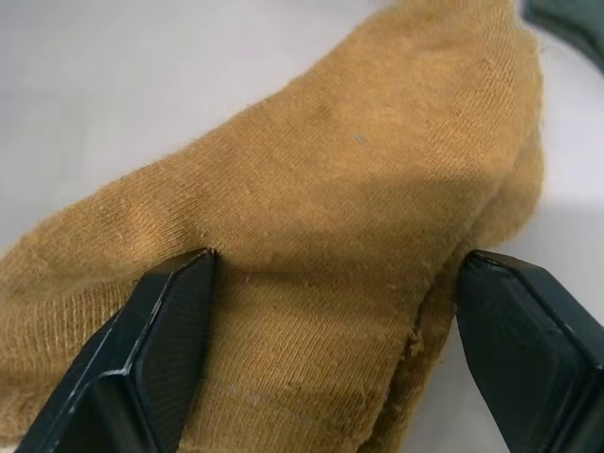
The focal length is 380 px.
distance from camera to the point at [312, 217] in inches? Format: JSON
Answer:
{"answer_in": 3.7}
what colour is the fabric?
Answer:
it's a mustard brown.
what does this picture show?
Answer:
a piece of soft, folded knit fabric lies on a pale surface, with dark gripper fingers reaching in from the bottom corners.
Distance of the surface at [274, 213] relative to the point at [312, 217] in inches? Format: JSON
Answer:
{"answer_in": 0.4}
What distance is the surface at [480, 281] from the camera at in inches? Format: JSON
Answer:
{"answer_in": 3.2}
